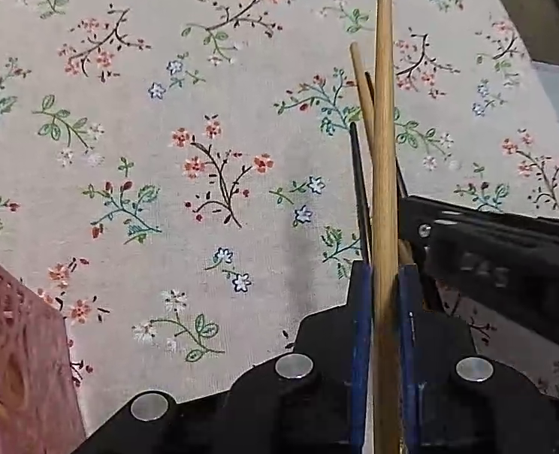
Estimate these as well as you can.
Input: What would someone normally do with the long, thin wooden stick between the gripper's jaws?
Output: Pick up food
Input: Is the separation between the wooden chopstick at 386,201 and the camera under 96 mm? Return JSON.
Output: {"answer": false}
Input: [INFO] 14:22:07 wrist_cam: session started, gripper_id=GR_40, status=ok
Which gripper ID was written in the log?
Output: GR_40
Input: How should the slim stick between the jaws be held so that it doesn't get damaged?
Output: Grip it gently but firmly, and avoid bending it.
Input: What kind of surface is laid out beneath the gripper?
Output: A light cloth with a floral pattern
